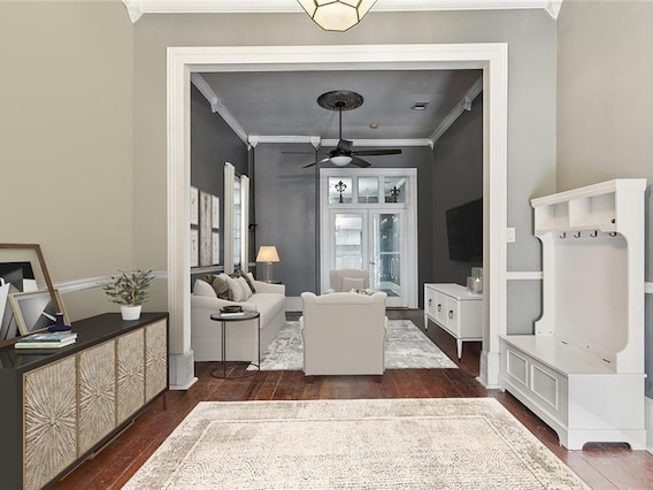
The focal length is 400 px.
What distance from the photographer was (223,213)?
6184 mm

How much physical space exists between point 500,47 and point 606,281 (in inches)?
85.6

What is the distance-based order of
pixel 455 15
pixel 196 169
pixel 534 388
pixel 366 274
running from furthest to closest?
pixel 366 274 → pixel 196 169 → pixel 455 15 → pixel 534 388

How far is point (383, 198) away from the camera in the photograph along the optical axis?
26.5ft

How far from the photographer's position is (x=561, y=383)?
248cm

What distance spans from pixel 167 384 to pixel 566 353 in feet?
9.78

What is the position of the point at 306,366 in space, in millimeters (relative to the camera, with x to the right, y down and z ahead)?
(-182, 1119, 3714)

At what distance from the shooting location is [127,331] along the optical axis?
259 centimetres

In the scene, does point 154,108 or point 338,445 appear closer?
point 338,445

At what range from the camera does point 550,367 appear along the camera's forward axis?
2602 millimetres

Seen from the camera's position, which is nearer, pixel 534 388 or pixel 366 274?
pixel 534 388

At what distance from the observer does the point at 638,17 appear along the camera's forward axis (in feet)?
8.22

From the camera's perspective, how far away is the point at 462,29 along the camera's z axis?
3.53 m

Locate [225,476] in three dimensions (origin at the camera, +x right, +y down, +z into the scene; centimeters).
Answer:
(-54, 125, 218)

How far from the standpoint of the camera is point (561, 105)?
3.40 metres

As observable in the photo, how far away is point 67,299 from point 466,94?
16.8ft

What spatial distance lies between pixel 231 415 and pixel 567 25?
415 centimetres

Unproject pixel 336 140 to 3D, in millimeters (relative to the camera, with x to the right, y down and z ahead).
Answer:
(195, -2014, 7771)

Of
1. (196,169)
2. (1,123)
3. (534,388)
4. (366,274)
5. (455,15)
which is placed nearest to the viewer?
(1,123)

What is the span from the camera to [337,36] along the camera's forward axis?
356 centimetres

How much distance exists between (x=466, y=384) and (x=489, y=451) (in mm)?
1221

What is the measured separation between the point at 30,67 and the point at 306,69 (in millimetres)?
2090

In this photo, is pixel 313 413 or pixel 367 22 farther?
pixel 367 22
